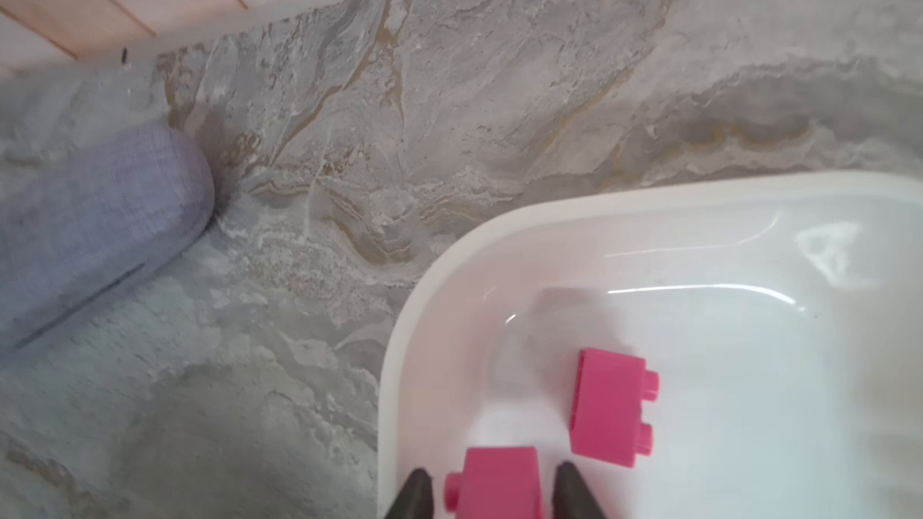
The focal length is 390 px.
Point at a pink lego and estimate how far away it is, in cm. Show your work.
Location: (608, 434)
Edges: (573, 402), (641, 411)
Size in pixels = sqrt((641 - 573)^2 + (411 - 402)^2) = 69 px
Actual size: about 2.1 cm
Distance = focal length * actual size / size in pixels = 390 * 2.1 / 69 = 11.9 cm
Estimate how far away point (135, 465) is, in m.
0.183
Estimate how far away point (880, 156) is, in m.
0.153
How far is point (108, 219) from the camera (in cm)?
17.0
